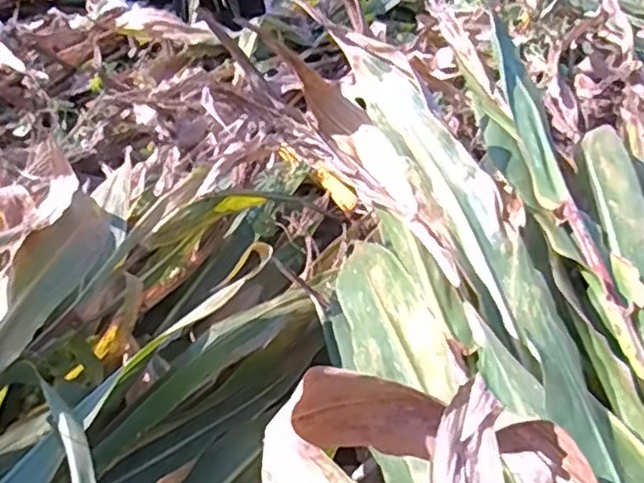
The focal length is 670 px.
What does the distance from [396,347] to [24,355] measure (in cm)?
46.3

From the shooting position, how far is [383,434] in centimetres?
47.2

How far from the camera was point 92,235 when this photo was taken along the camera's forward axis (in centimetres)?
99.4

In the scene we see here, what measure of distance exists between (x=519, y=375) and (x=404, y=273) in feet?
1.03

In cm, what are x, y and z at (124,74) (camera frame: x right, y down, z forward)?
(-75.6, -63.9, 257.8)

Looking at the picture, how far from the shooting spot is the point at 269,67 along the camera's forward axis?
243.5 centimetres

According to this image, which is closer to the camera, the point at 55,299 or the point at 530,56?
the point at 55,299

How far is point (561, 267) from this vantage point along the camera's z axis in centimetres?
74.5

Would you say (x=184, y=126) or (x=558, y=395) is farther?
(x=184, y=126)

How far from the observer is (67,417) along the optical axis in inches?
30.05

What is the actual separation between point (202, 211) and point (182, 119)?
85.9 centimetres

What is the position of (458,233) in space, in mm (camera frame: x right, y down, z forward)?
(160, -9, 788)

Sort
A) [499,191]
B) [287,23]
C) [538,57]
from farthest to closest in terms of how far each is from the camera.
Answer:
1. [287,23]
2. [538,57]
3. [499,191]

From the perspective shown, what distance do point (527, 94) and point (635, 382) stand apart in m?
0.54

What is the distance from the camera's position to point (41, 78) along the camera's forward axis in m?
2.20

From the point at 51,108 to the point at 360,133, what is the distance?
4.164 feet

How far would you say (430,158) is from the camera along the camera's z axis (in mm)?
842

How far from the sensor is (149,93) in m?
1.95

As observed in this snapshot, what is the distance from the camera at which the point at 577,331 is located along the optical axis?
70.3 cm

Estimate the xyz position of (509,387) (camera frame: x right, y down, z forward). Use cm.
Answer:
(17.5, 13.6, 62.5)

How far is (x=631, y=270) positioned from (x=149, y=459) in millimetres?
647

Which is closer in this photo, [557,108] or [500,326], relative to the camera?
[500,326]

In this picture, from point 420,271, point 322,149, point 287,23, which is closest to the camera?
point 420,271
